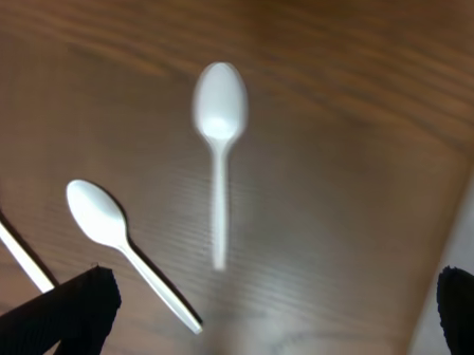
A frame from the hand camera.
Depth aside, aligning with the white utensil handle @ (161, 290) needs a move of 9.8 centimetres to the left and 15.8 centimetres down.
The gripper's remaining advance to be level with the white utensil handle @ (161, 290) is 15.0 centimetres.
